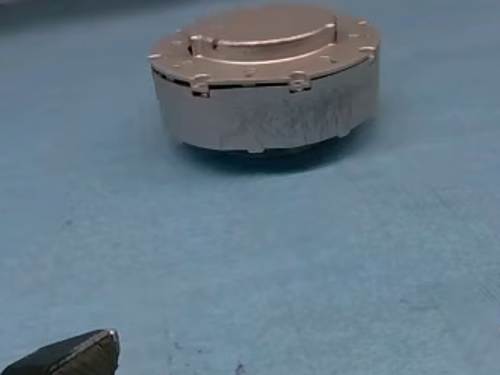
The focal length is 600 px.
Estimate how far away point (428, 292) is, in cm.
19.3
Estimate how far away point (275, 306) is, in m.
0.198
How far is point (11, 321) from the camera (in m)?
0.208
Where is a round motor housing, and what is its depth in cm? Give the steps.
Location: (280, 76)
Endpoints: (156, 91), (378, 66)
Apparent size = sqrt((378 - 156)^2 + (91 - 66)^2) = 223 px
Real size: about 9.9 cm
Depth = focal length * real size / apparent size = 600 * 9.9 / 223 = 26.6 cm
